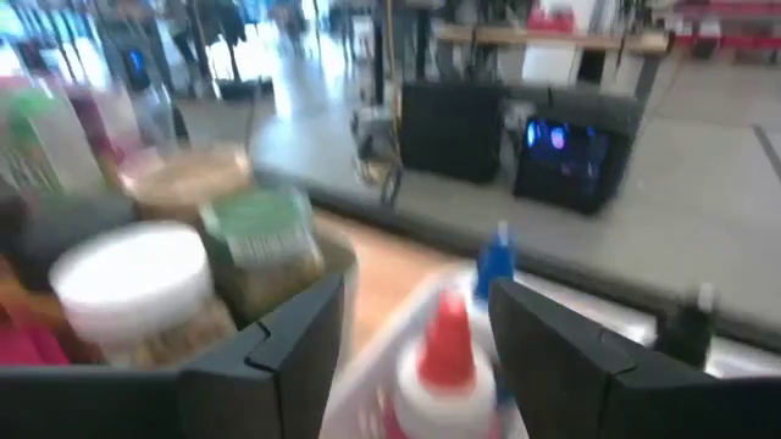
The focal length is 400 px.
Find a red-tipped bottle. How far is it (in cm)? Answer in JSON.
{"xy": [444, 354], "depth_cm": 10.1}
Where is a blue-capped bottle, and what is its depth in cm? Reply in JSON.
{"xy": [496, 259], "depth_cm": 12.8}
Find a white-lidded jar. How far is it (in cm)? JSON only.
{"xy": [134, 293], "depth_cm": 11.8}
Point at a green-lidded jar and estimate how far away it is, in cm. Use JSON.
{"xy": [256, 238], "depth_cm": 15.0}
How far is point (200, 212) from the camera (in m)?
0.163
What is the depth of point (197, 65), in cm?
421.7
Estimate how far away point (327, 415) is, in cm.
11.3
